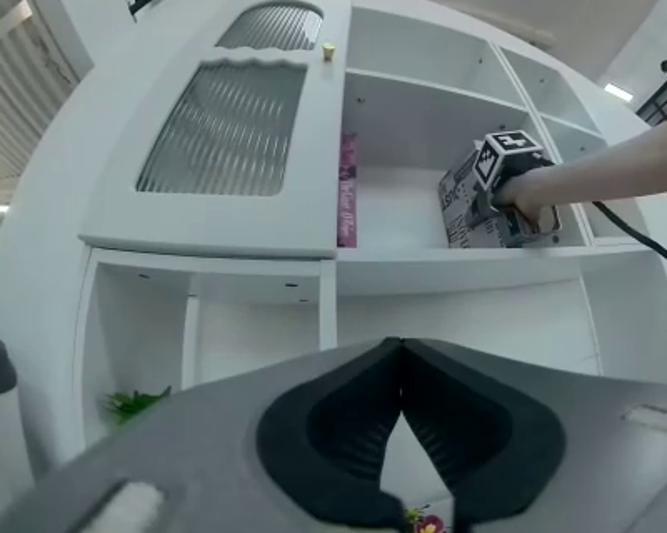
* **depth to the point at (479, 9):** 224 cm
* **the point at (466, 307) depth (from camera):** 48 cm
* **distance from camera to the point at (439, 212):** 54 cm
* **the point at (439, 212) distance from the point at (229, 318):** 49 cm
